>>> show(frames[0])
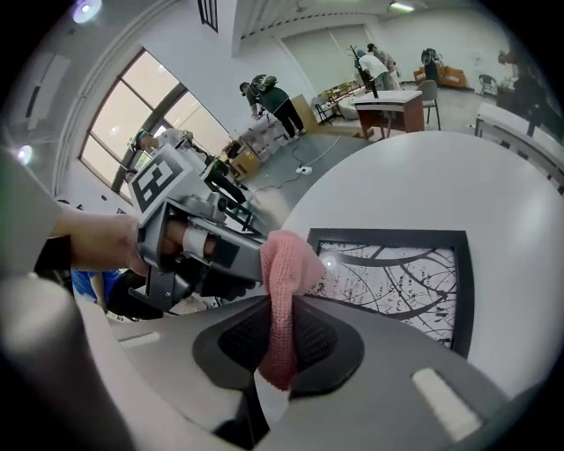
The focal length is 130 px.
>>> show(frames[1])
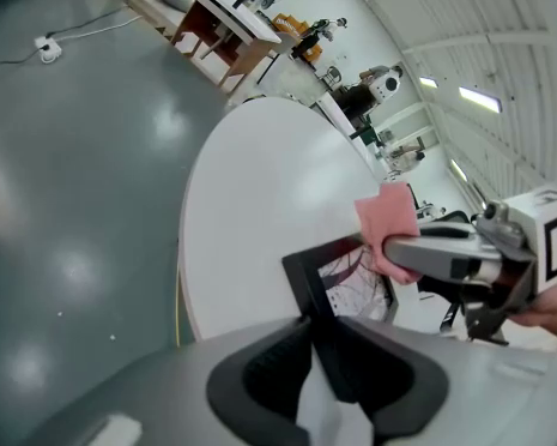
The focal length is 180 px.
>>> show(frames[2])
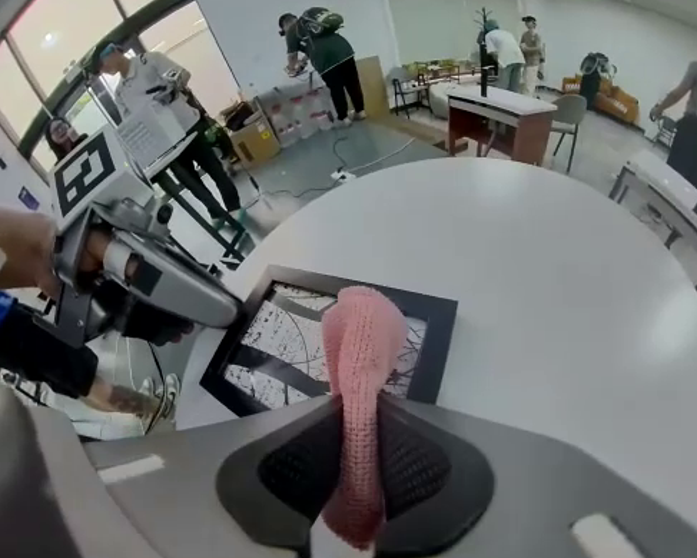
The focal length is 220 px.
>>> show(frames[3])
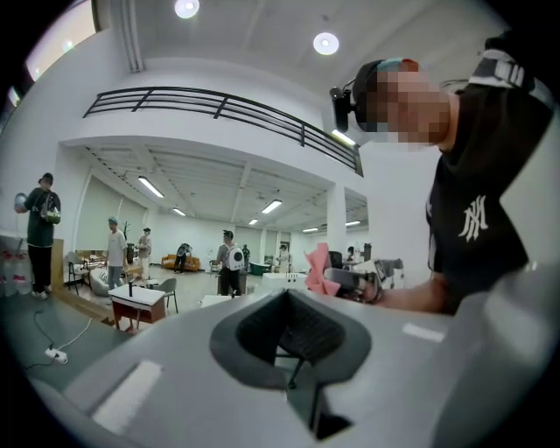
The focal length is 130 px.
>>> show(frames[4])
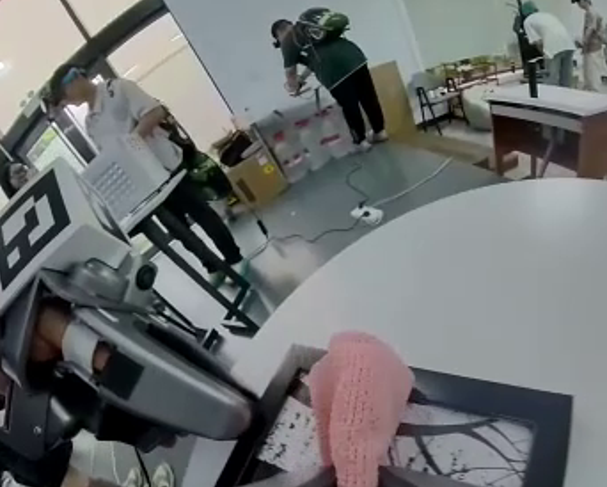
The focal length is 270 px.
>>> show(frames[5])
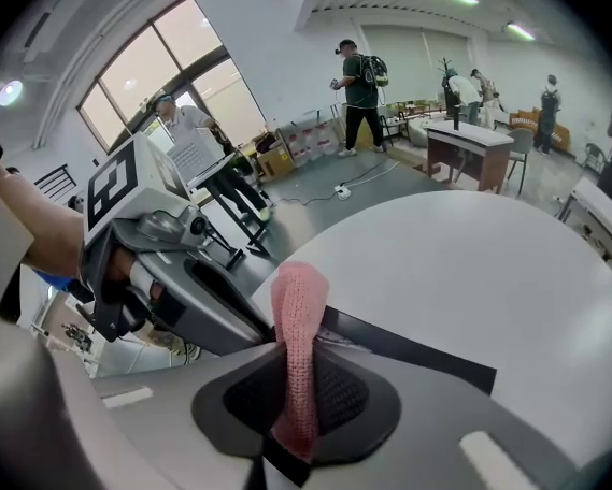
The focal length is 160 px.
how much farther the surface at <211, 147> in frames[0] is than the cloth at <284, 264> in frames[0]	276 cm
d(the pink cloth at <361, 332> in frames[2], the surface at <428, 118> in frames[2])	391 cm
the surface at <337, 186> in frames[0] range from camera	19 cm
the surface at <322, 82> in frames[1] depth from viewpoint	480 cm
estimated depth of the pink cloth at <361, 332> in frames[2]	9 cm
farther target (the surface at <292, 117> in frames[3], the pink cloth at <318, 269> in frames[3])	The surface at <292, 117> in frames[3]
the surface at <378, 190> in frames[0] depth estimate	15 cm
